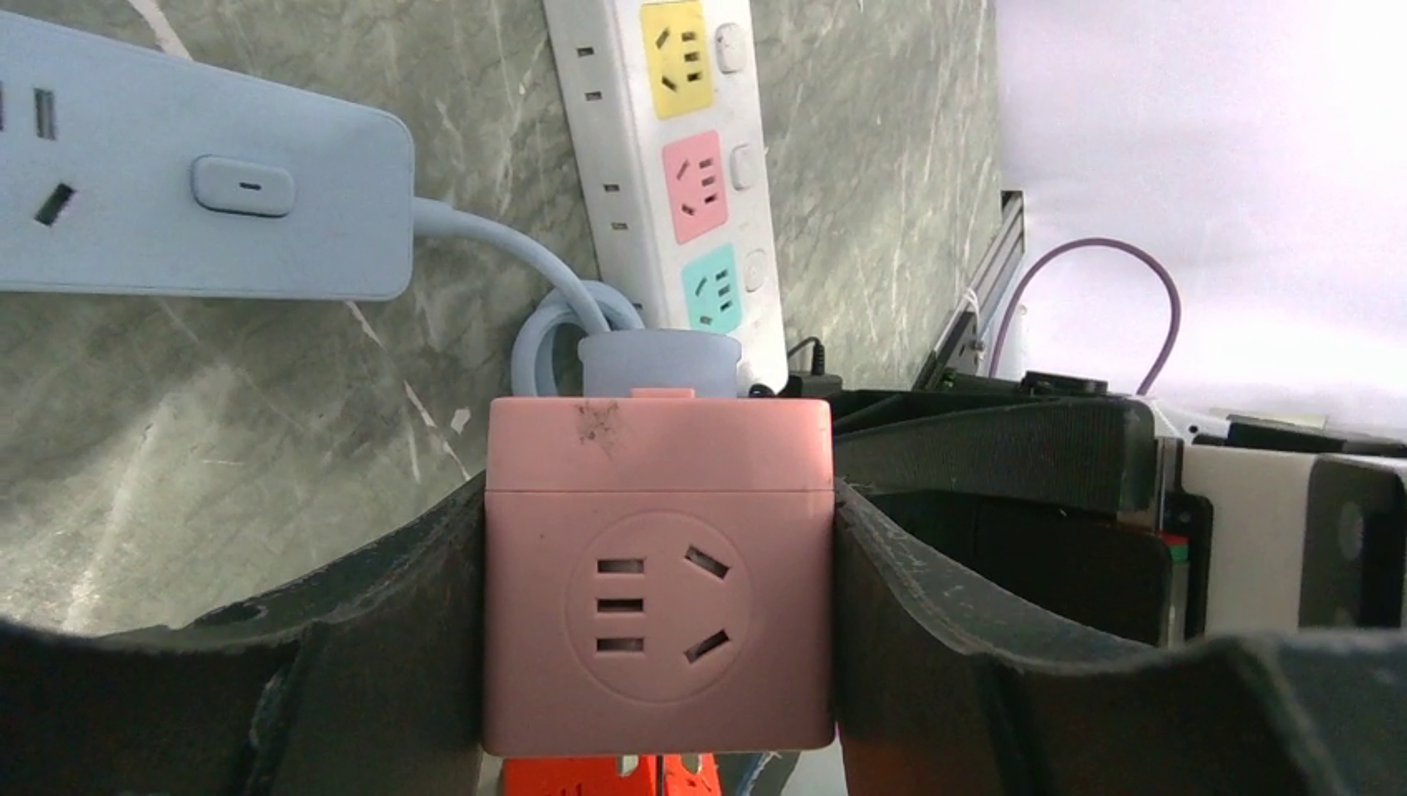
**For my lab report, what is the width of the pink cube socket at x=661, y=493 (cm)?**
5.5 centimetres

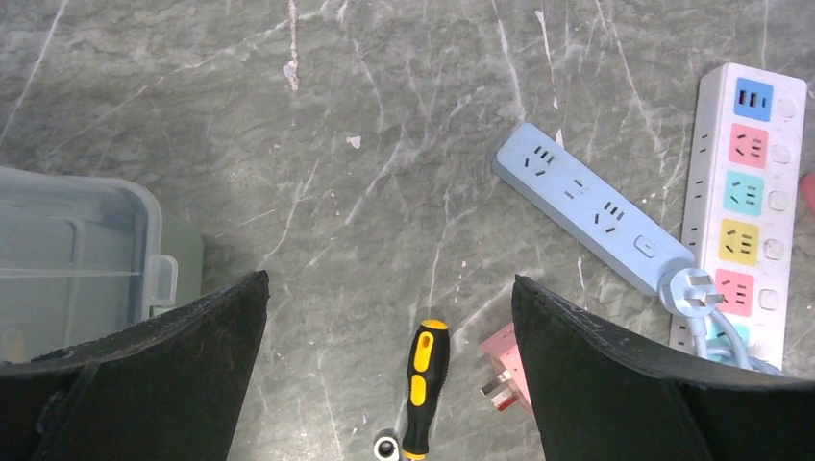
**For my lab report, what is the width of the light blue power strip at x=544, y=173 (cm)?**
4.8 centimetres

